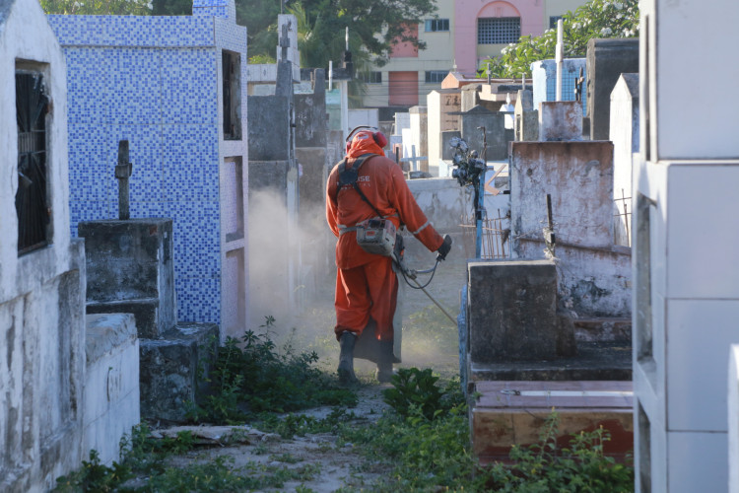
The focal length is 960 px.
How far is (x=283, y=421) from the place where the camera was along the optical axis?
6.25 metres

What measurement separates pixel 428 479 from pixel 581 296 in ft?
10.6

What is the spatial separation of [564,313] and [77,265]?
2797 mm

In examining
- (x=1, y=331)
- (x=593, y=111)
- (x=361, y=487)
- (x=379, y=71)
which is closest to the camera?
(x=1, y=331)

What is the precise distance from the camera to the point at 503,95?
23516 mm

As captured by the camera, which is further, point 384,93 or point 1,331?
point 384,93

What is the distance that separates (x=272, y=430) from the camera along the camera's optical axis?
6.03 metres

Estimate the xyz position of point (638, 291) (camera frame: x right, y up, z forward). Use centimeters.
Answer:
(93, -16, 334)

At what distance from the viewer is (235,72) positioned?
27.3 feet

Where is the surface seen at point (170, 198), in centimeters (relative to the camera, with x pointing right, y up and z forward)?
(-160, 38, 774)

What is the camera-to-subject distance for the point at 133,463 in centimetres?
509

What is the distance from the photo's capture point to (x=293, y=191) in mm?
10930

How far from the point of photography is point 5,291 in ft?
11.5

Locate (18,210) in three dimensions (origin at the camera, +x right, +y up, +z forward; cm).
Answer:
(-142, 15, 389)

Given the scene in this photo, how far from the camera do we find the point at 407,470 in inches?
194

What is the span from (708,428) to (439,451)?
2364mm

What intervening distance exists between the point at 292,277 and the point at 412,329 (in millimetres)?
1521

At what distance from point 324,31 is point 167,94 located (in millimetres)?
28075

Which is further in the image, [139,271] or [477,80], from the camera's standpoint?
[477,80]

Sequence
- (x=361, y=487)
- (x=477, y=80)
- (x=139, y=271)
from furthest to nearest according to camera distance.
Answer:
(x=477, y=80) > (x=139, y=271) > (x=361, y=487)

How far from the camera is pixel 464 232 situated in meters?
14.3

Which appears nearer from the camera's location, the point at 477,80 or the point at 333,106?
the point at 333,106

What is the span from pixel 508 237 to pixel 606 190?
3.90ft
